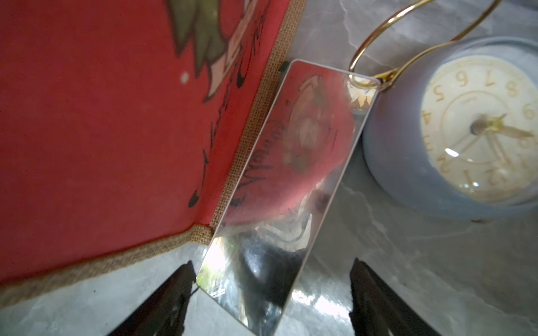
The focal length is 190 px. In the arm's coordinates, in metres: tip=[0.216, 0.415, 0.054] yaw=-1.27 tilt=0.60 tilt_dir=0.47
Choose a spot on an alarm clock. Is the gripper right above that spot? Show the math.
Alarm clock: pixel (451, 132)
Spot straight below the gripper: (271, 263)
Gap right in the image: about 0.091 m
Gap up in the image: about 0.066 m
Image right, in the arm's axes = (cos(yaw), sin(yaw)) = (cos(-1.27), sin(-1.27)) = (0.296, -0.955)
Image up, in the arm's axes = (-sin(yaw), cos(yaw)) = (0.955, 0.296)
Move = gap right * image right + gap up * image up = 0.091 * (0.296, -0.955) + 0.066 * (0.955, 0.296) = (0.090, -0.067) m
New position = tip + move = (0.216, 0.415) + (0.090, -0.067) = (0.306, 0.348) m
Length of the move = sqrt(0.090^2 + (-0.067)^2) = 0.112 m
Lined up (within 0.02 m)? 0.112 >= 0.02, so no
